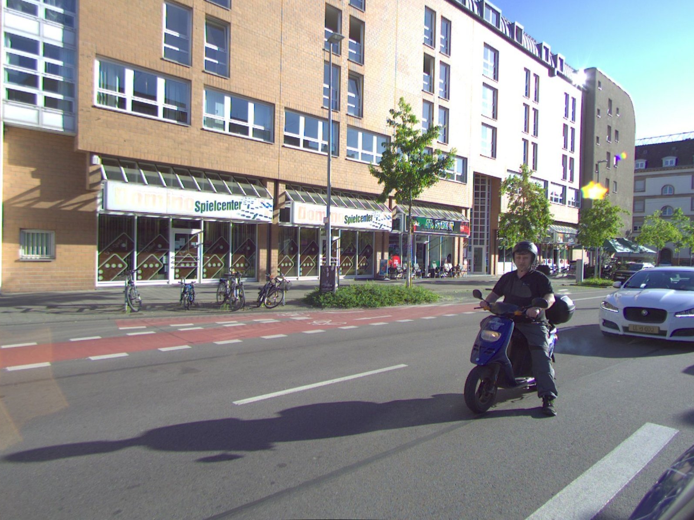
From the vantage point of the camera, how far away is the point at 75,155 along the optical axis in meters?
14.8

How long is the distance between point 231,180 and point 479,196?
64.9 feet

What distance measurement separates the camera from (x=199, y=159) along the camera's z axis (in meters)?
17.1

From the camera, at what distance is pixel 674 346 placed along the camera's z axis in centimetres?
777

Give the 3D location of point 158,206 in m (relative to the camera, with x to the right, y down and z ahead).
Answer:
(-6.93, -1.90, 15.62)

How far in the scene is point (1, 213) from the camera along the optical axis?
13247mm

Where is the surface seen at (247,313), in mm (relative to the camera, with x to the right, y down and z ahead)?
(-2759, 1415, 11906)

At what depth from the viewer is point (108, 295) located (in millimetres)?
13800

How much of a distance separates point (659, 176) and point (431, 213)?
61.1 m

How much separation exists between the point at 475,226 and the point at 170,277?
82.1 feet

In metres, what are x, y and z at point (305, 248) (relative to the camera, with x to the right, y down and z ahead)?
(-2.12, -0.55, 21.88)

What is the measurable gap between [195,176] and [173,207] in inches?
77.5

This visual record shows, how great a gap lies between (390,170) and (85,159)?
37.0 ft

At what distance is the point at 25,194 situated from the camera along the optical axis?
548 inches

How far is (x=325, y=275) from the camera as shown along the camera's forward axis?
14673mm

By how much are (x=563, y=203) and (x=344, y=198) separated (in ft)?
87.2

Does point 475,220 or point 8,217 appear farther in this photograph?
point 475,220

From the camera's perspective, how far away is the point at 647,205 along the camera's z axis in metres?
69.3

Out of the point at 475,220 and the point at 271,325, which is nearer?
the point at 271,325

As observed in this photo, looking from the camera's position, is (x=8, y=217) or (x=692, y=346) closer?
(x=692, y=346)

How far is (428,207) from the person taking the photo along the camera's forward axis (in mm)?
27128

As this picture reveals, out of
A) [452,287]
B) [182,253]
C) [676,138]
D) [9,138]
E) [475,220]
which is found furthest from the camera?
[676,138]

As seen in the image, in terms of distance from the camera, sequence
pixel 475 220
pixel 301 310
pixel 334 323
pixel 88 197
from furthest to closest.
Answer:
pixel 475 220, pixel 88 197, pixel 301 310, pixel 334 323
